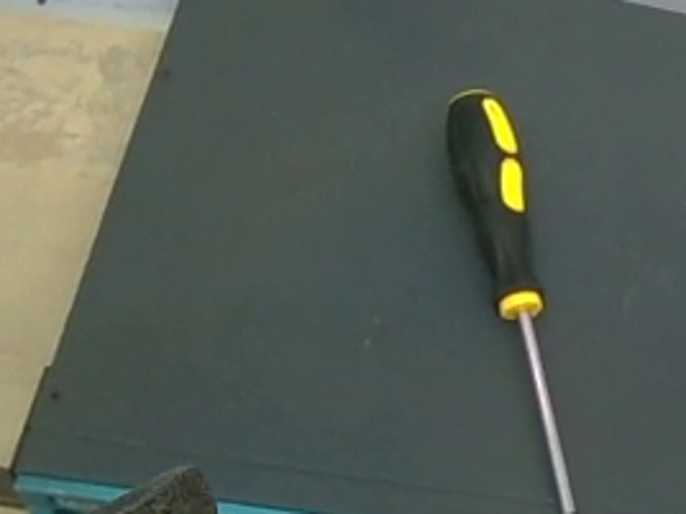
1. Camera distance of the surface at (x=126, y=466) (inches)? Answer in JSON.
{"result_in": 16.2}
2. Camera distance of the surface at (x=531, y=208) (inches)? Answer in JSON.
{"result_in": 18.6}
3. Camera distance of the surface at (x=293, y=1) (inches)? Answer in JSON.
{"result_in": 20.8}
4. Camera distance of the surface at (x=249, y=175) (inches)? Answer in JSON.
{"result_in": 18.8}
5. Camera distance of the surface at (x=671, y=241) (inches)? Answer in JSON.
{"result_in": 18.4}
